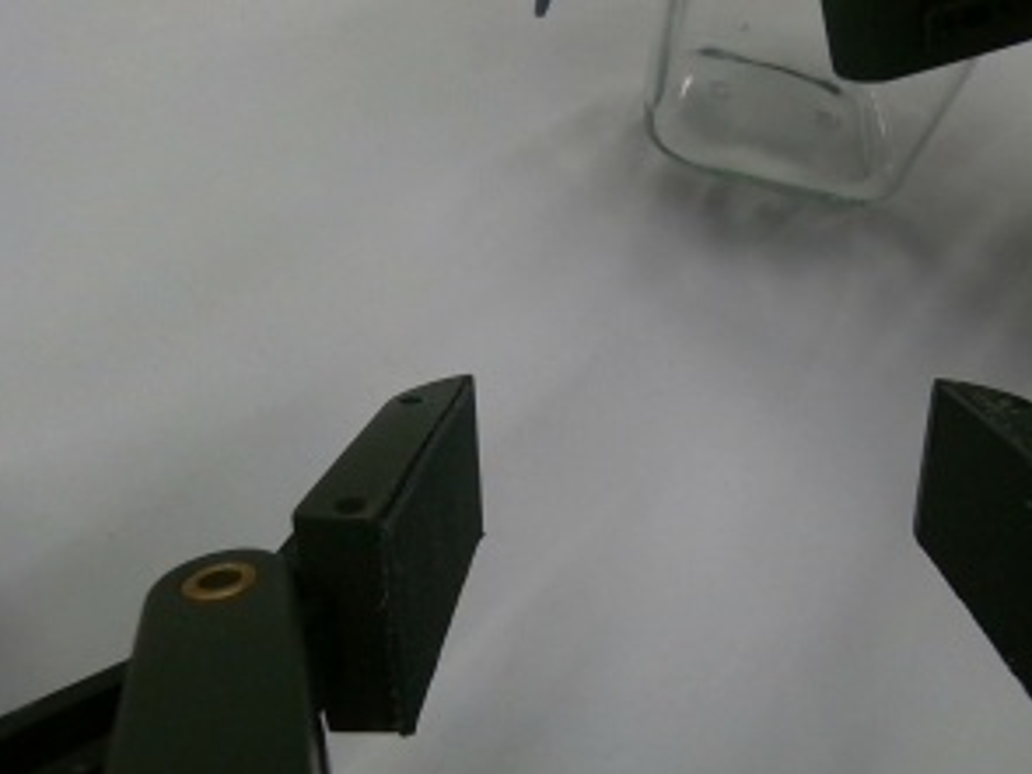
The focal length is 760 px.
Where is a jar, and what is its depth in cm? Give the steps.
Position in the image: (757, 113)
Edges: (657, 59), (932, 128)
Size in pixels = sqrt((932 - 657)^2 + (128 - 59)^2) = 284 px
Real size ≈ 10.4 cm
Depth = focal length * real size / size in pixels = 760 * 10.4 / 284 = 27.8 cm
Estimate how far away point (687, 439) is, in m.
0.192
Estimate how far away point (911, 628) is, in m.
0.182
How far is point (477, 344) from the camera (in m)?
0.191
